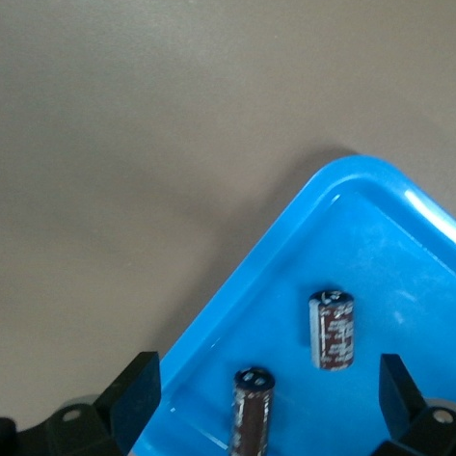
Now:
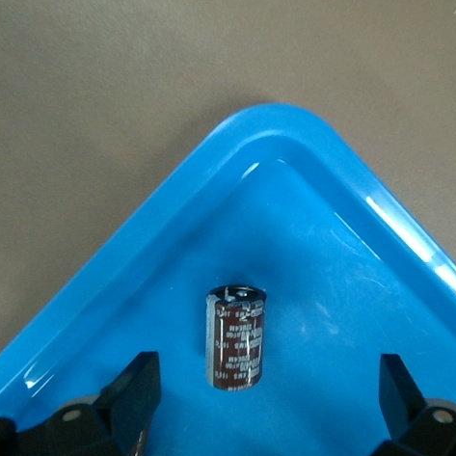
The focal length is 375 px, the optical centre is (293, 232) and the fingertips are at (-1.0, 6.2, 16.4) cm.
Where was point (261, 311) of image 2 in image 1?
[351, 309]
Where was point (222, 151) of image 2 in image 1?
[313, 197]
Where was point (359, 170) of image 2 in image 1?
[416, 194]
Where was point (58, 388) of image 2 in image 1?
[199, 377]
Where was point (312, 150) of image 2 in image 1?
[380, 185]
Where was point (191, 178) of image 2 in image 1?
[292, 219]
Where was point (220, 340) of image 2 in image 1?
[322, 333]
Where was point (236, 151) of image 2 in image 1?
[324, 195]
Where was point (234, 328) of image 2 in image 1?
[334, 323]
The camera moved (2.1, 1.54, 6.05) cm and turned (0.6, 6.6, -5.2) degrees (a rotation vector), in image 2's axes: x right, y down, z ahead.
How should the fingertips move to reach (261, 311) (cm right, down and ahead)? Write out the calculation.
Same point in image 1: (351, 309)
Lens distortion: small
Without the rotation = (351, 309) rotated by (-0.6, -6.6, 5.2) degrees = (300, 315)
Disparity in x = 300 - 261 = 39 px
Pixels from centre = 300 - 293 = 7 px
Depth = (focal length * move right - pixels from centre * move ahead) / disparity = (375 * 2.1 - 7 * 6.05) / 39 = (787.5 - 42.35) / 39 = 745.15 / 39 = 19.1 cm
Right of the camera = (x - centre x) * depth / focal length = (261 - 293) * 19.1 / 375 = -1.6 cm
Down from the camera = (y - centre y) * depth / focal length = (311 - 232) * 19.1 / 375 = 4.0 cm
From the fingertips = (right, down, depth) - fingertips = (-1.6, 4.0, 19.1) - (-1.0, 6.2, 16.4) = (-0.6, -2.2, 2.7) cm
Would closing now pinch that exact spot? no
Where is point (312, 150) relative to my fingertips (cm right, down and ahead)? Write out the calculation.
Same point in image 1: (380, 185)
Lens distortion: small
Without the rotation = (380, 185) rotated by (-0.6, -6.6, 5.2) degrees = (339, 196)
Disparity in y = 196 - 150 = 46 px
Pixels from centre = 196 - 232 = -36 px
Depth = (focal length * move down - pixels from centre * move ahead) / disparity = (375 * 1.54 - (-36) * 6.05) / 46 = (577.5 - (-217.8)) / 46 = 795.3 / 46 = 17.3 cm
Right of the camera = (x - centre x) * depth / focal length = (312 - 293) * 17.3 / 375 = 0.9 cm
Down from the camera = (y - centre y) * depth / focal length = (150 - 232) * 17.3 / 375 = -3.8 cm
From the fingertips = (right, down, depth) - fingertips = (0.9, -3.8, 17.3) - (-1.0, 6.2, 16.4) = (1.9, -10.0, 0.9) cm
Would closing now pinch that exact spot? no
